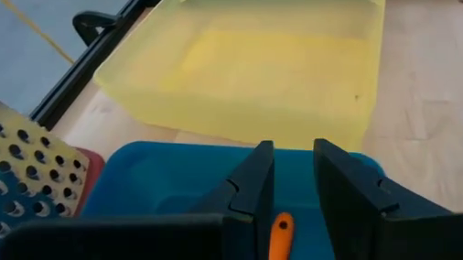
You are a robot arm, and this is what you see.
Looking at this frame, how far are the fingertips from the orange utensil at 282,233 in inches? No need to be exact.
Answer:
5 in
